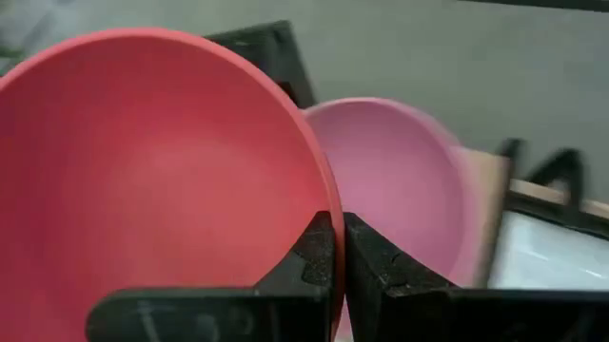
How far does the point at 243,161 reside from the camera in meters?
0.133

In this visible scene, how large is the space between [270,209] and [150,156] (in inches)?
2.39

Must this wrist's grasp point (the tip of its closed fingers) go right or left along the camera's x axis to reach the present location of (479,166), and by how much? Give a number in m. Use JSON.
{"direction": "right", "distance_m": 0.139}

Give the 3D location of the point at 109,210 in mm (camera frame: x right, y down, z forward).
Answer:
(-90, 17, 141)

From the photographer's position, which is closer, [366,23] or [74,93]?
[74,93]

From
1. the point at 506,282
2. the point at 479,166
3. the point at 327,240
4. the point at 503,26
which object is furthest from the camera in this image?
the point at 503,26

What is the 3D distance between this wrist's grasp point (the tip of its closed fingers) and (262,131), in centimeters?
4.7

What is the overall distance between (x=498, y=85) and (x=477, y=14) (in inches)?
15.95

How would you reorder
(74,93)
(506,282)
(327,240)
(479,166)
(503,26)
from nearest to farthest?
(327,240) → (74,93) → (479,166) → (506,282) → (503,26)

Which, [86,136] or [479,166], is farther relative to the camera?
[479,166]

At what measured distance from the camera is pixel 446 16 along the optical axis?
1.459 metres

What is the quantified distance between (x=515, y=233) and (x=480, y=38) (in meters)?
1.321

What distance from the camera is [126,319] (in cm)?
3.5

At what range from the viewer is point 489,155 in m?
0.265

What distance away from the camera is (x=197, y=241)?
0.140 metres

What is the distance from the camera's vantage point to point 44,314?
12.9 centimetres

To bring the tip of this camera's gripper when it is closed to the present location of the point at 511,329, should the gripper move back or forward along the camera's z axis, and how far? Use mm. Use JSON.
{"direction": "back", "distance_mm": 74}

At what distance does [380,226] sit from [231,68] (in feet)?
0.615

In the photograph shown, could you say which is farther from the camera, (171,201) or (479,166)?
(479,166)

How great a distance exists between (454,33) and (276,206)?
63.14 inches

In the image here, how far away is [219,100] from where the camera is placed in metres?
0.122

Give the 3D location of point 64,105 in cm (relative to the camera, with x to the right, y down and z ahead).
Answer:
(-9.6, -2.7, 12.1)

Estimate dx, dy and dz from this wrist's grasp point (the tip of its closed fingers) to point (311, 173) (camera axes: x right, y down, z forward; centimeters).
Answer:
(-0.8, -1.8, 0.4)

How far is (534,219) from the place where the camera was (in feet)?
1.214

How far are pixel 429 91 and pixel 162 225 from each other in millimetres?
1388

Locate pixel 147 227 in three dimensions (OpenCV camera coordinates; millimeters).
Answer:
(-73, 25, 142)

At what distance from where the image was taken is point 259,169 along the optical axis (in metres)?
0.131
